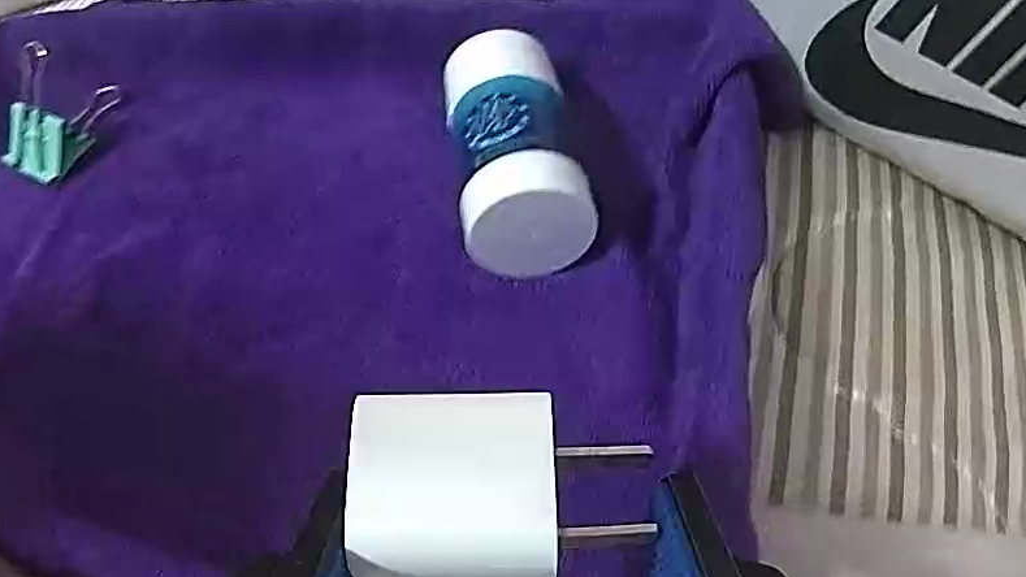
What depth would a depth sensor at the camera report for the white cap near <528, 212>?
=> Approximately 20.8 cm
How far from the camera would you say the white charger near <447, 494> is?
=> Approximately 10.4 cm
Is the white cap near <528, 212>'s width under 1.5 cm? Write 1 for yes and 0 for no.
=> 0
